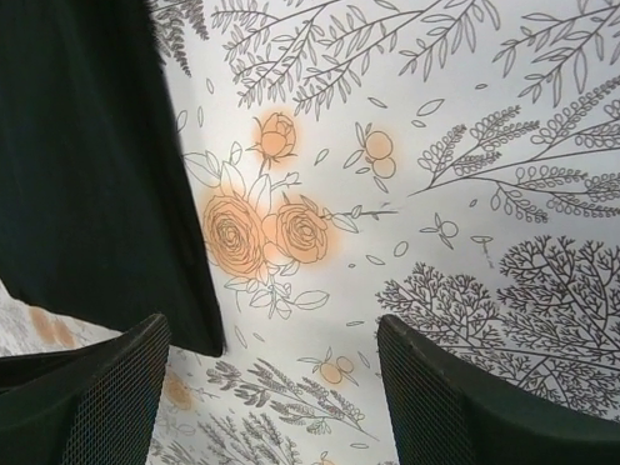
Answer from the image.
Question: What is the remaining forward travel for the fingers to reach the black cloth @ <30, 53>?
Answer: ~17.3 cm

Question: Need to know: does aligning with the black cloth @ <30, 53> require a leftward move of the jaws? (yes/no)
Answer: Yes

